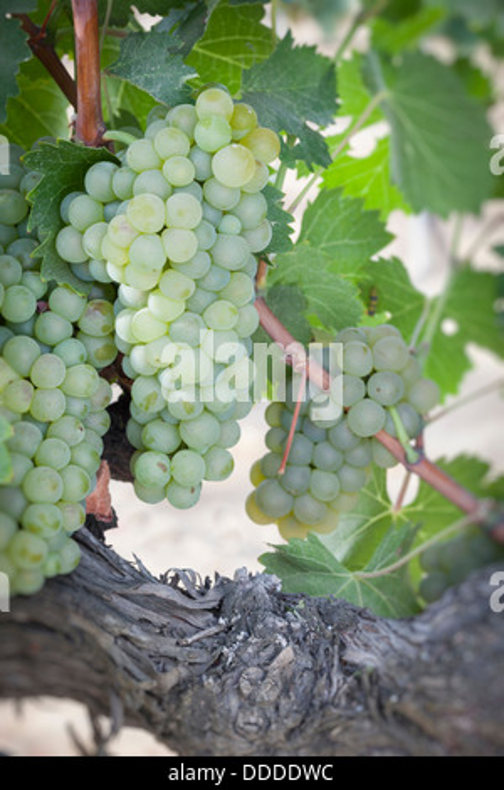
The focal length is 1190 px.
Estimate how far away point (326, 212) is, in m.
0.704
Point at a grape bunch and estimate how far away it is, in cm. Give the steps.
Pixel: (182, 283)
Edge pixels: (178, 505), (182, 105)
Size in pixels = √((182 − 178)² + (505 − 105)²) = 400 px
Physical size ≈ 18.6 cm
Distance = focal length × physical size / size in pixels = 1190 × 18.6 / 400 = 55.3 cm
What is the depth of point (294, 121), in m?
0.619
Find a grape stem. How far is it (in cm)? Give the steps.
Pixel: (382, 436)
Edge pixels: (256, 308), (503, 540)
Size in pixels = √((503 − 256)² + (540 − 308)²) = 339 px
Physical size ≈ 16.7 cm
Distance = focal length × physical size / size in pixels = 1190 × 16.7 / 339 = 58.6 cm
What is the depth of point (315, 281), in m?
0.682
